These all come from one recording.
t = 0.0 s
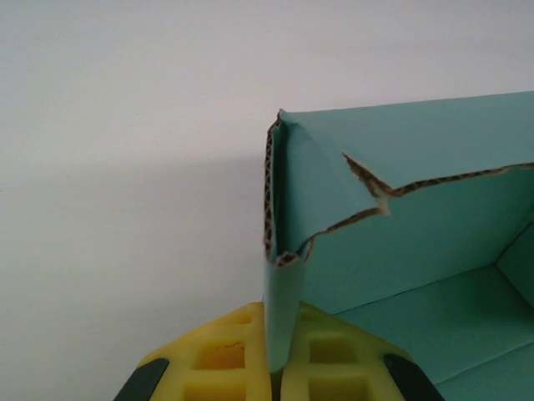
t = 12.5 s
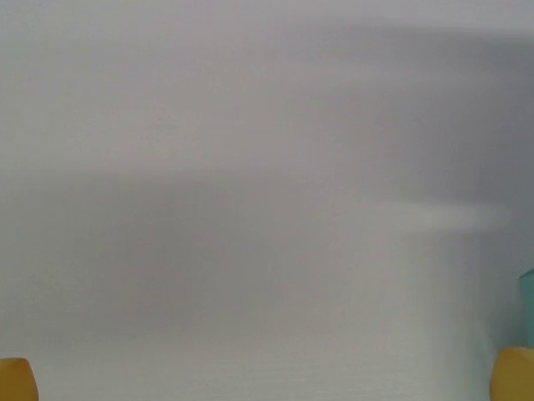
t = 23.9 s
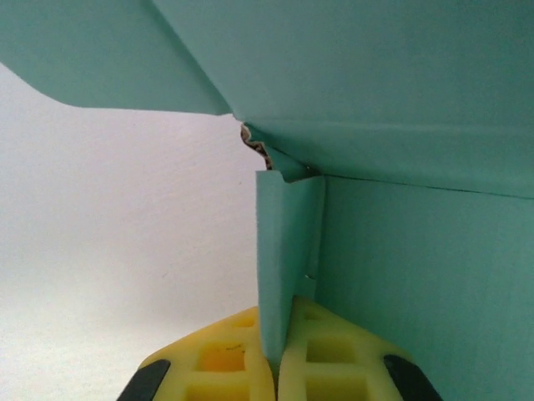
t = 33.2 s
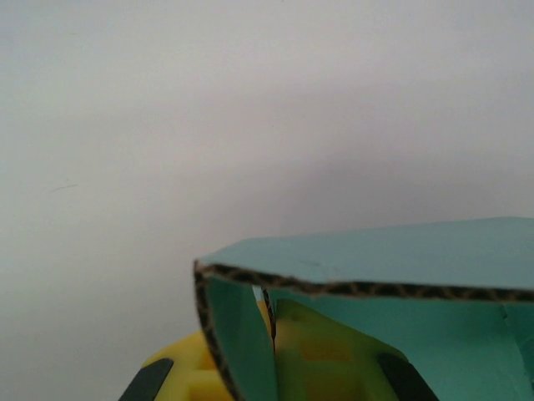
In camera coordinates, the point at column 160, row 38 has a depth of 30.1 centimeters.
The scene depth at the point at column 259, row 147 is 24.6 centimeters.
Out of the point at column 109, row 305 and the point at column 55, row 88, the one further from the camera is the point at column 55, row 88.
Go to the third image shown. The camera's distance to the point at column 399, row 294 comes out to 8.8 centimeters.
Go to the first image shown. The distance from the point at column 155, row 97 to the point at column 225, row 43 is 10.2 centimeters.
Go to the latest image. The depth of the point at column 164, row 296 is 19.6 centimeters.
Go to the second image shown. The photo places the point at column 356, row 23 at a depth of 38.8 centimeters.
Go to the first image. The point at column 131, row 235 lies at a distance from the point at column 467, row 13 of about 46.7 centimeters.
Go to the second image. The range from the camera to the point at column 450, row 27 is 41.2 centimeters.
